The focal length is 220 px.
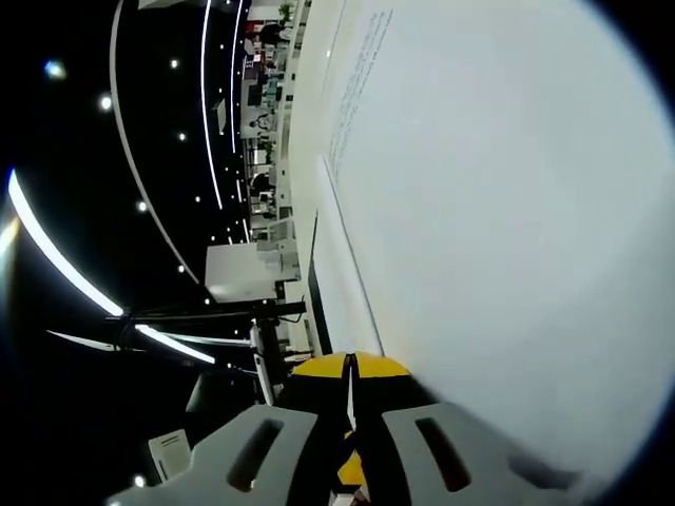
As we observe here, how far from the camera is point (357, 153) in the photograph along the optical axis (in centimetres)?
14.8

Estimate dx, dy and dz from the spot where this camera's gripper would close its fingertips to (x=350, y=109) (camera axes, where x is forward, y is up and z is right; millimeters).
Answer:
(27, 183, 0)

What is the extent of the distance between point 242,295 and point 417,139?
16.200 ft

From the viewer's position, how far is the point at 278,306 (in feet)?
1.837

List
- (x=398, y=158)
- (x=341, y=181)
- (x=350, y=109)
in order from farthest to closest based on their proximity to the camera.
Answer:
(x=341, y=181), (x=350, y=109), (x=398, y=158)

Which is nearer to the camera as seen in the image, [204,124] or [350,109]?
[350,109]

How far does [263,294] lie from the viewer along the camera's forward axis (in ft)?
14.678

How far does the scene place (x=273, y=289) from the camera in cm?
438.7

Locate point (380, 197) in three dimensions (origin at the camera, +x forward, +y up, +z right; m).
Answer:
(0.122, 0.034, 0.019)

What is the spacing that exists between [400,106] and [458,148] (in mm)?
48

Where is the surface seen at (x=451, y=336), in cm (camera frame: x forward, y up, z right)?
(7.4, -3.0, 4.0)

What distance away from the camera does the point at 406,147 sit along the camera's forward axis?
0.092m

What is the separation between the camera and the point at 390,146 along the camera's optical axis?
0.343 feet

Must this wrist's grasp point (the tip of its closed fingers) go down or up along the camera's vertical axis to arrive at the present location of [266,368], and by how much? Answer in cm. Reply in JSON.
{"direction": "down", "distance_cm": 15.7}

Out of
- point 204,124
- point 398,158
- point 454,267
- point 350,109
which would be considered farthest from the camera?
point 204,124

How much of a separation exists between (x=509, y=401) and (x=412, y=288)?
66 mm

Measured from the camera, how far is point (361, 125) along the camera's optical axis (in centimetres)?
13.7

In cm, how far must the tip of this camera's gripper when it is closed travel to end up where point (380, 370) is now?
3.9

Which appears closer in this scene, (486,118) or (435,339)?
(486,118)

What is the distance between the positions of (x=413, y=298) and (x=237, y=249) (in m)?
4.730

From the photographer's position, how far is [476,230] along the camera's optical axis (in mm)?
61

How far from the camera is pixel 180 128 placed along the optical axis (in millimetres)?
2824

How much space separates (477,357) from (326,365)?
65 millimetres

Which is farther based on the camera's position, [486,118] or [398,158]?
[398,158]

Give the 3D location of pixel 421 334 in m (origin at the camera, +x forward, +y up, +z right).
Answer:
(0.092, -0.035, 0.034)

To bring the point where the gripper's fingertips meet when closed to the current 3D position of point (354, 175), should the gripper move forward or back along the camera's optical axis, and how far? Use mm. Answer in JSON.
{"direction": "forward", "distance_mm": 31}
